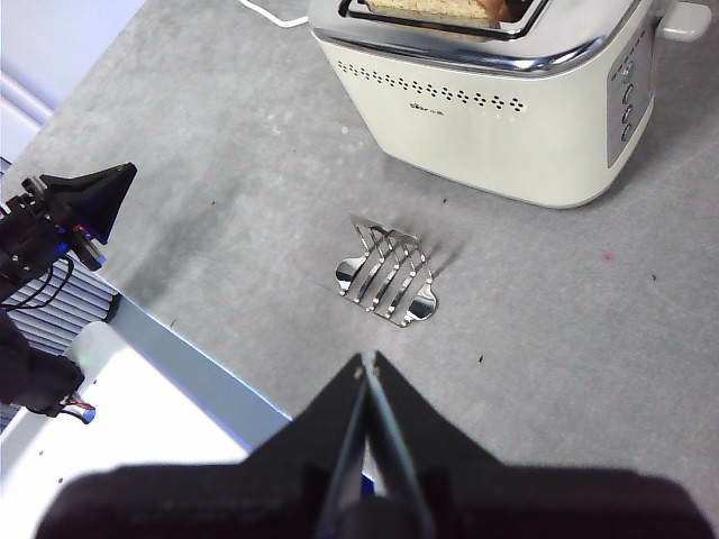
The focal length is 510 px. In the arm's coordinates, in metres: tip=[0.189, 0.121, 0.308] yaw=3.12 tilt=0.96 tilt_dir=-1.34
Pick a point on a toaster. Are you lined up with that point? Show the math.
Toaster: at (525, 107)
Going straight down, the gripper lands at: (504, 513)
Error right in the image: about 0.060 m
Error up in the image: about 0.227 m
Image right, in the arm's axes = (cos(yaw), sin(yaw)) = (cos(3.12), sin(3.12)) = (-1.000, 0.022)
Image up, in the arm's axes = (-sin(yaw), cos(yaw)) = (-0.022, -1.000)
Move = error right * image right + error up * image up = 0.060 * (-1.000, 0.022) + 0.227 * (-0.022, -1.000) = (-0.065, -0.226) m
New position = tip + move = (0.189, 0.121) + (-0.065, -0.226) = (0.124, -0.105) m
Length of the move = sqrt((-0.065)^2 + (-0.226)^2) = 0.235 m
Lined up (within 0.02 m)? 0.235 >= 0.02, so no
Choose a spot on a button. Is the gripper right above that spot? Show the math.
Button: at (627, 72)
Going straight down, the gripper lands at: (504, 513)
Error right in the image: about 0.128 m
Error up in the image: about 0.249 m
Image right, in the arm's axes = (cos(yaw), sin(yaw)) = (cos(3.12), sin(3.12)) = (-1.000, 0.022)
Image up, in the arm's axes = (-sin(yaw), cos(yaw)) = (-0.022, -1.000)
Move = error right * image right + error up * image up = 0.128 * (-1.000, 0.022) + 0.249 * (-0.022, -1.000) = (-0.133, -0.246) m
New position = tip + move = (0.189, 0.121) + (-0.133, -0.246) = (0.056, -0.125) m
Length of the move = sqrt((-0.133)^2 + (-0.246)^2) = 0.280 m
Lined up (within 0.02 m)? 0.280 >= 0.02, so no
